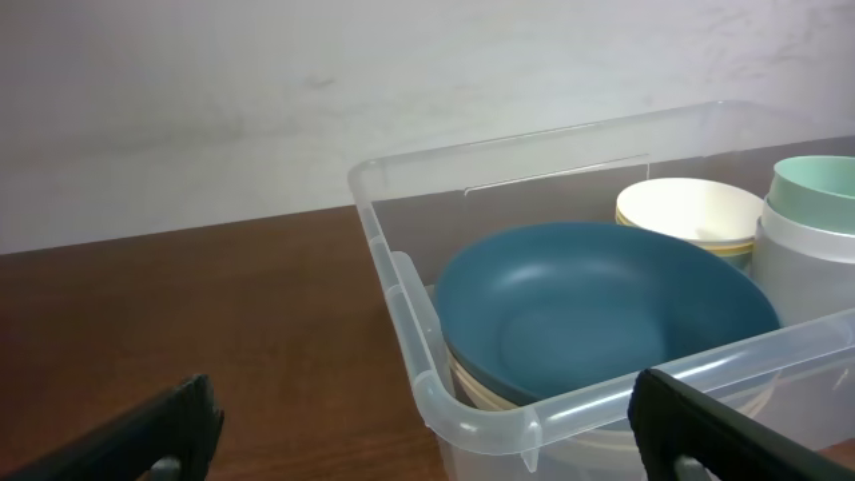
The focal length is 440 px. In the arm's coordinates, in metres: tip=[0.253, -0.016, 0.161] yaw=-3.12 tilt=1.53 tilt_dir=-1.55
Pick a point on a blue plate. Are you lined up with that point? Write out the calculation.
Blue plate: at (577, 301)
Where the gripper would land if lowered straight down: below the image
Error right in the image ≈ 0.107 m
Error up in the image ≈ 0.211 m
Image right, in the arm's axes = (cos(yaw), sin(yaw)) = (cos(-3.12), sin(-3.12)) = (-1.000, -0.022)
Image up, in the arm's axes = (-sin(yaw), cos(yaw)) = (0.022, -1.000)
Move = error right × image right + error up × image up = 0.107 × (-1.000, -0.022) + 0.211 × (0.022, -1.000) = (-0.102, -0.213) m
Target = tip + move = (0.253, -0.016) + (-0.102, -0.213) = (0.151, -0.229) m
Length of the move = √((-0.102)² + (-0.213)²) = 0.236 m
Lined up (within 0.02 m)? 0.236 ≥ 0.02, so no
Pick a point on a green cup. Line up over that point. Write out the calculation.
Green cup: at (811, 193)
Where the gripper would land if lowered straight down: below the image
Error right in the image ≈ 0.226 m
Error up in the image ≈ 0.171 m
Image right, in the arm's axes = (cos(yaw), sin(yaw)) = (cos(-3.12), sin(-3.12)) = (-1.000, -0.022)
Image up, in the arm's axes = (-sin(yaw), cos(yaw)) = (0.022, -1.000)
Move = error right × image right + error up × image up = 0.226 × (-1.000, -0.022) + 0.171 × (0.022, -1.000) = (-0.222, -0.176) m
Target = tip + move = (0.253, -0.016) + (-0.222, -0.176) = (0.031, -0.192) m
Length of the move = √((-0.222)² + (-0.176)²) = 0.283 m
Lined up before moving (within 0.02 m)? 0.283 ≥ 0.02, so no
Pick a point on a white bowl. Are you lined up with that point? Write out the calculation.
White bowl: at (702, 211)
Where the gripper would land if lowered straight down: below the image
Error right in the image ≈ 0.248 m
Error up in the image ≈ 0.301 m
Image right, in the arm's axes = (cos(yaw), sin(yaw)) = (cos(-3.12), sin(-3.12)) = (-1.000, -0.022)
Image up, in the arm's axes = (-sin(yaw), cos(yaw)) = (0.022, -1.000)
Move = error right × image right + error up × image up = 0.248 × (-1.000, -0.022) + 0.301 × (0.022, -1.000) = (-0.241, -0.306) m
Target = tip + move = (0.253, -0.016) + (-0.241, -0.306) = (0.012, -0.322) m
Length of the move = √((-0.241)² + (-0.306)²) = 0.390 m
Lined up (within 0.02 m)? 0.390 ≥ 0.02, so no
